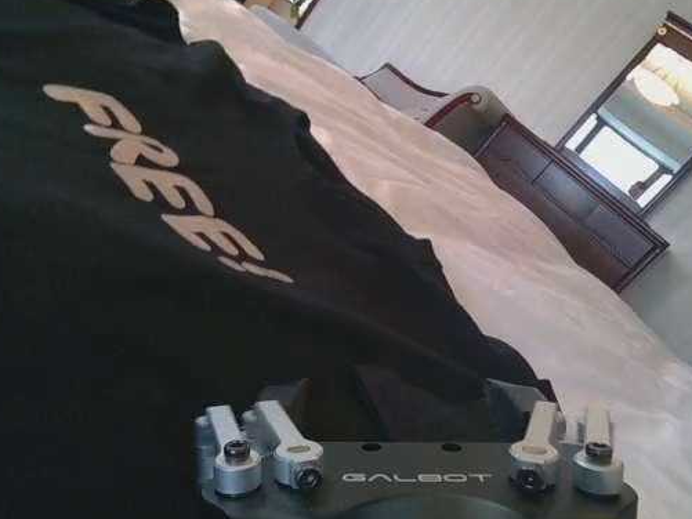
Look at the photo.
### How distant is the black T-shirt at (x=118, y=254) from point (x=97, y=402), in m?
0.06 m

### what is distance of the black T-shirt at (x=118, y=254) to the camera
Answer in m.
0.21 m

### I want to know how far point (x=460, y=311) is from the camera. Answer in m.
0.39 m

